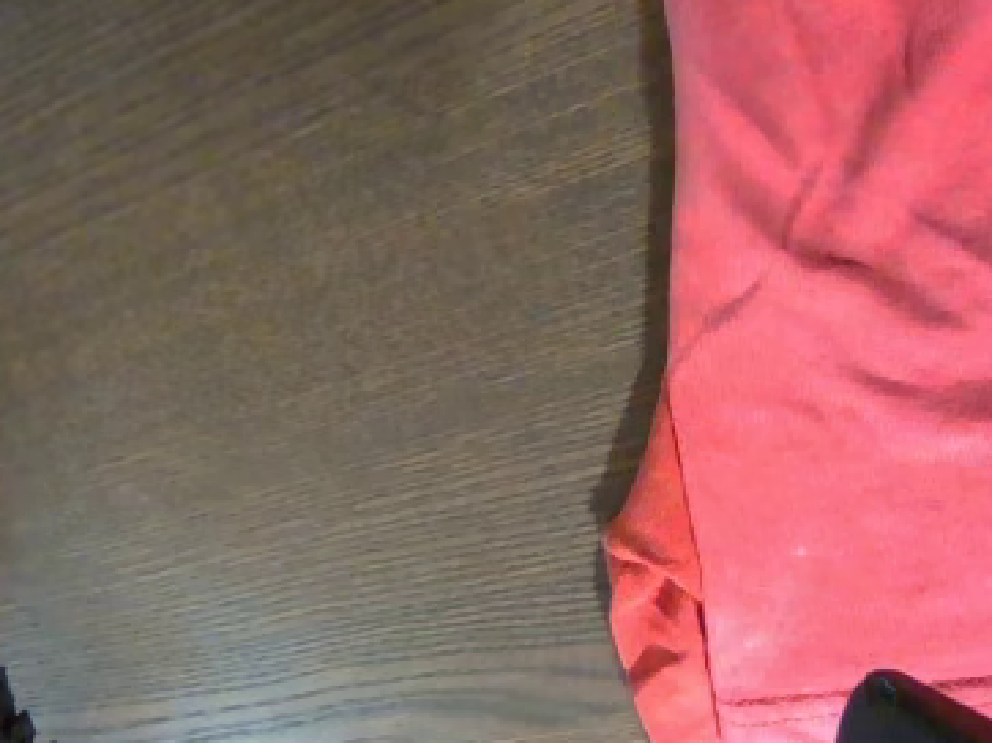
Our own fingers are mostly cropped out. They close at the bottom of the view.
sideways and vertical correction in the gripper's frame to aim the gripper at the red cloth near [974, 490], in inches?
4.6 in to the right and 1.1 in down

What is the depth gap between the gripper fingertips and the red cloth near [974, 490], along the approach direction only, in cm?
9.4 cm

